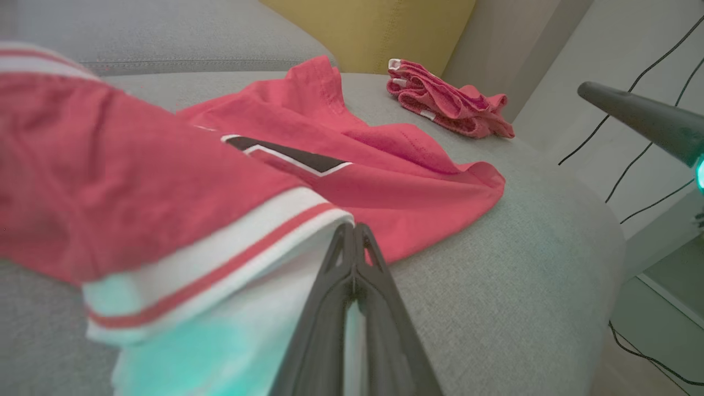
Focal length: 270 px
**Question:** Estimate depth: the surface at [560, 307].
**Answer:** 21.1cm.

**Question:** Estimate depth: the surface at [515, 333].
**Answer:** 17.8cm.

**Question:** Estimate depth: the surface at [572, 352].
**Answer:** 18.7cm.

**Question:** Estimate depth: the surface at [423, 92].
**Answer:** 35.1cm.

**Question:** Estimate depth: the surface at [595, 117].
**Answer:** 76.4cm.

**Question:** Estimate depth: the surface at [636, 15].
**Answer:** 62.8cm.

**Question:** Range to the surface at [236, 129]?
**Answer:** 19.9cm.

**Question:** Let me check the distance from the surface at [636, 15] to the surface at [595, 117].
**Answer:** 26.4cm.

